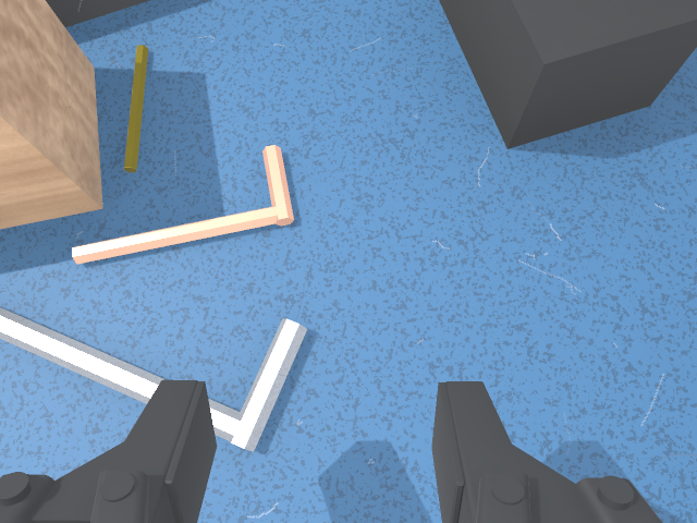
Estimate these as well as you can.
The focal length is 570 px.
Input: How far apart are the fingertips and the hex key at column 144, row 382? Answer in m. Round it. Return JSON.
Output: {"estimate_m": 0.06}
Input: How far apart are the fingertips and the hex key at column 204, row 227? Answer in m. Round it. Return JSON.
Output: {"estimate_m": 0.07}
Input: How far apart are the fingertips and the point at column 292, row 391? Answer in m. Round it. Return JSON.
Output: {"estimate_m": 0.04}
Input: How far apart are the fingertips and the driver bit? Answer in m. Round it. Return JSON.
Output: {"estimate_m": 0.12}
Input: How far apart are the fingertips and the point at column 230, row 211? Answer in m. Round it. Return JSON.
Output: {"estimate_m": 0.08}
